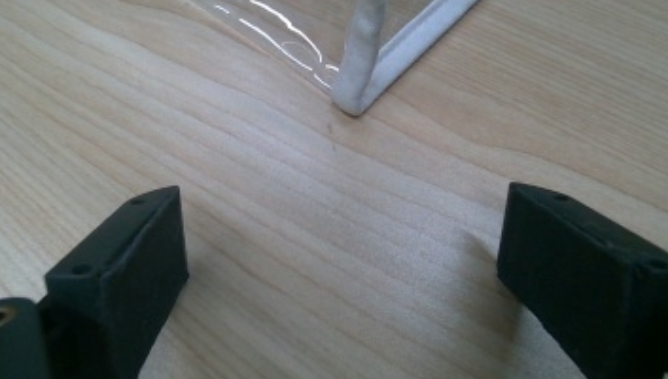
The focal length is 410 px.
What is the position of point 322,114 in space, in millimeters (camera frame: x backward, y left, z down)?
(-126, 4, -23)

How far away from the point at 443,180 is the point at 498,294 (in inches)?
1.28

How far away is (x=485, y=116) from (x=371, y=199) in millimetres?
46

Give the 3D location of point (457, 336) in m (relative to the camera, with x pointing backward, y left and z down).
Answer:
(-0.098, -0.028, 0.034)

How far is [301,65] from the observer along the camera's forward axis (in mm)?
134

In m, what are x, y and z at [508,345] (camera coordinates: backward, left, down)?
(-0.098, -0.040, 0.036)

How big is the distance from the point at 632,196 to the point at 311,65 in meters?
0.100

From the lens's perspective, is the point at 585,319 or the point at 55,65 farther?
the point at 55,65

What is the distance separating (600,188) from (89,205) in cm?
14.1

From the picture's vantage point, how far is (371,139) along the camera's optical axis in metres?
0.122

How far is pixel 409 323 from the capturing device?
99 millimetres

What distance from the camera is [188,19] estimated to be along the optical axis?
0.466ft

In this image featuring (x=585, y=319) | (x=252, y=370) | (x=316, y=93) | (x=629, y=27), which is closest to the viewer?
(x=585, y=319)

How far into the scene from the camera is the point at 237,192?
112 mm

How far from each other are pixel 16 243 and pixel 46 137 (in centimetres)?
3.4

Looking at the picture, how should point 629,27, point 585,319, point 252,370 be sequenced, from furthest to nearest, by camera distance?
point 629,27 > point 252,370 > point 585,319

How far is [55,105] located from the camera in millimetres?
122

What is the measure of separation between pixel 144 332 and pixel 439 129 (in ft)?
0.313

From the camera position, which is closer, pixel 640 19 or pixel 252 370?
pixel 252 370

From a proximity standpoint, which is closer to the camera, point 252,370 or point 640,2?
point 252,370

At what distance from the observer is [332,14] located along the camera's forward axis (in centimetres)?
14.5

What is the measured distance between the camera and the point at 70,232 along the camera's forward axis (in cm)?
10.4

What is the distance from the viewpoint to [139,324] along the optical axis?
66 millimetres
